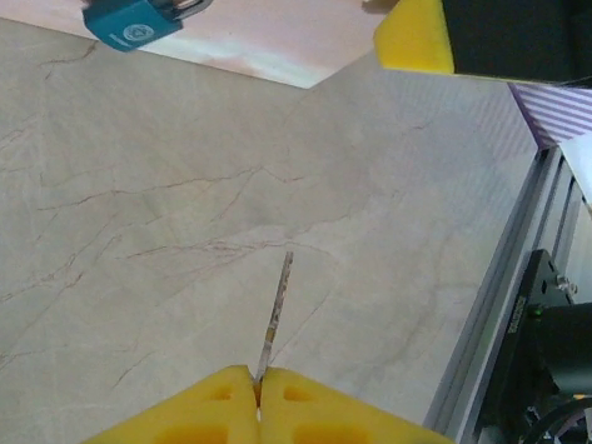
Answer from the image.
<question>Now find how far pixel <427, 355> is from pixel <169, 209>. [cm] Round it. Answer in a sentence.</question>
<answer>Taking depth into account, pixel <169, 209> and pixel <427, 355> are 18 cm apart.</answer>
<question>Please compare pixel <180, 267> and pixel <93, 11> and say which is nearer to the camera. Answer in a sentence.</question>
<answer>Comparing pixel <180, 267> and pixel <93, 11>, the smaller distance from the camera belongs to pixel <93, 11>.</answer>
<question>What's the range from the camera to pixel <232, 360>, in cm? Round it. Answer in a sentence.</question>
<answer>The range from the camera to pixel <232, 360> is 19 cm.</answer>
<question>Find the distance between pixel <462, 39> and the camera. [cm] Round it. Answer in a sentence.</question>
<answer>The camera depth at pixel <462, 39> is 16 cm.</answer>
